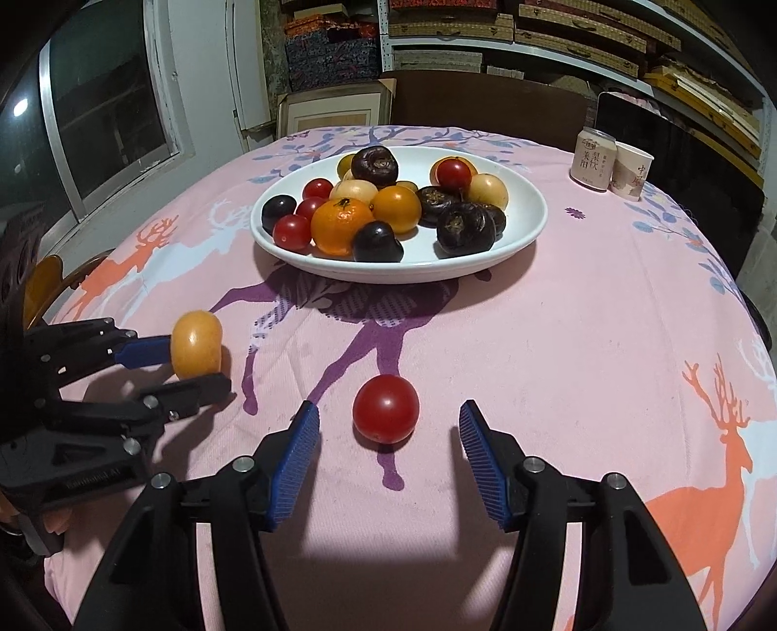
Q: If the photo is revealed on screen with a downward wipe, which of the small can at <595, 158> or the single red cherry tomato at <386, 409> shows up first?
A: the small can
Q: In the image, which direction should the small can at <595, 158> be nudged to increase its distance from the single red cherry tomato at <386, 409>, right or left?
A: right
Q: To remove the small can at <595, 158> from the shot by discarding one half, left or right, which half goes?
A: right
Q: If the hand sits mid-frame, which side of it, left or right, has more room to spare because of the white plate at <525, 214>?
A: left
